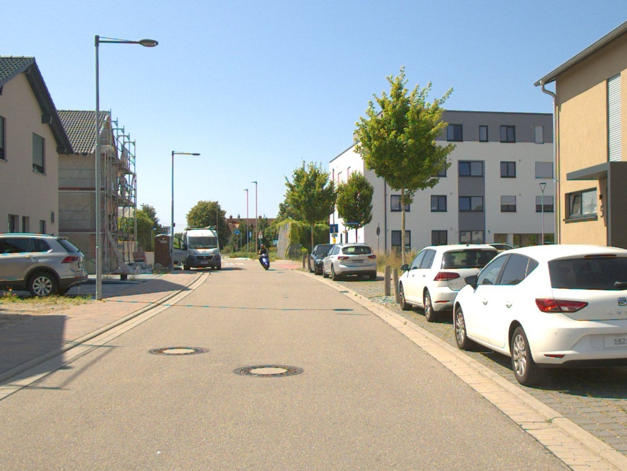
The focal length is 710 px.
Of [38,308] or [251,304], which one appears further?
[251,304]

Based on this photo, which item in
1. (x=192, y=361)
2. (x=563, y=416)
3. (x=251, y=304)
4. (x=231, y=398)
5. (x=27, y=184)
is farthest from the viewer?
(x=27, y=184)

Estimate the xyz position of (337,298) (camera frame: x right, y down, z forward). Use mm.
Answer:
(707, 1740, 20740)

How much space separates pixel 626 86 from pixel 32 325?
1469cm

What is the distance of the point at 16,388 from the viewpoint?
299 inches

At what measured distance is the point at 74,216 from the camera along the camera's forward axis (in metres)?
37.6

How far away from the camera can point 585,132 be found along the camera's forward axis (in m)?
20.2

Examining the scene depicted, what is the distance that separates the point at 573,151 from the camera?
68.8ft

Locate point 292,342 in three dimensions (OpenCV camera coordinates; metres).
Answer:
(-0.32, 1.61, 11.22)

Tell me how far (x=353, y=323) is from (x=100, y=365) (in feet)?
19.4

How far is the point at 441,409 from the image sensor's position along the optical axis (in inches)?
261

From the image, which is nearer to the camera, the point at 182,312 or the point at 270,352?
the point at 270,352

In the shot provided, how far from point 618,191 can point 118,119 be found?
3039 centimetres

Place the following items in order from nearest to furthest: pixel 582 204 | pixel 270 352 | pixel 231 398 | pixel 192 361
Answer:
pixel 231 398 < pixel 192 361 < pixel 270 352 < pixel 582 204

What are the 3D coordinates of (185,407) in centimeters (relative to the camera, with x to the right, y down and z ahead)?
(-120, 154, 672)

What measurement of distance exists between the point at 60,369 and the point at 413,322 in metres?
7.23

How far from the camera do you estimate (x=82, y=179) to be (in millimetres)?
37798

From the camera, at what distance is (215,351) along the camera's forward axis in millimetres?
10155

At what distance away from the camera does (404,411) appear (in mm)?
6585

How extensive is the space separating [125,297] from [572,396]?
15.0 metres

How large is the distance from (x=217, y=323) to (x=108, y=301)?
545 cm

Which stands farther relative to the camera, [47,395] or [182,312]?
[182,312]

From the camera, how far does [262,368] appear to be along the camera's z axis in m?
8.93
